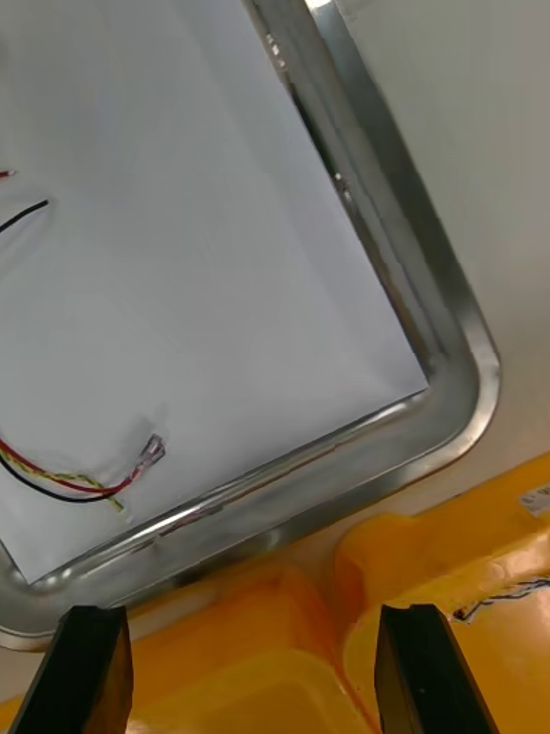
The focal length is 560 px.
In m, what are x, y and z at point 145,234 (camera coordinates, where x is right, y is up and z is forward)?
(-0.054, 0.056, 0.230)

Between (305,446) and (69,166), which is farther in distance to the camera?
(305,446)

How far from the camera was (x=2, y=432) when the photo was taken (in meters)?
0.25

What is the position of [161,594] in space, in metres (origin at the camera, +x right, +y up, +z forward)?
(-0.050, -0.099, 0.242)

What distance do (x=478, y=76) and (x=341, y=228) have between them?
0.269 feet

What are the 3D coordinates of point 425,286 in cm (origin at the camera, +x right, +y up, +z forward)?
(6.0, 3.2, 22.2)

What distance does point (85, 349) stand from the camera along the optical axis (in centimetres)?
24.1

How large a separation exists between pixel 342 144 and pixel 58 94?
11.5cm

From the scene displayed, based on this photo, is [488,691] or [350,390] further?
[488,691]

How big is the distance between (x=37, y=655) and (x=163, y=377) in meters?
0.17

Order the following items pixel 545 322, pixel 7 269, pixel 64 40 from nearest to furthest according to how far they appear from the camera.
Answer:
pixel 64 40
pixel 7 269
pixel 545 322

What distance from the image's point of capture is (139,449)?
25.4 cm

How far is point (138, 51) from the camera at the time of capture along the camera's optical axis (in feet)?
0.70

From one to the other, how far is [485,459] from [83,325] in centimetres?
19.5

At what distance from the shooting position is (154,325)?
240 mm

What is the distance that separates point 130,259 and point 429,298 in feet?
0.41

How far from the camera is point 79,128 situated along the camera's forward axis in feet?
0.72

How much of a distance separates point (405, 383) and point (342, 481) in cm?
5.3

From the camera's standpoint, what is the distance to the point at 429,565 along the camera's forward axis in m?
0.22

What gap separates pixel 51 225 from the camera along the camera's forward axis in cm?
22.7

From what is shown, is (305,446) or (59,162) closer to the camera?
(59,162)

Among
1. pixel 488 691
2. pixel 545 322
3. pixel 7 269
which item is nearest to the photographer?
pixel 7 269

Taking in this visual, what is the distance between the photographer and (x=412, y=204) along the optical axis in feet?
0.66
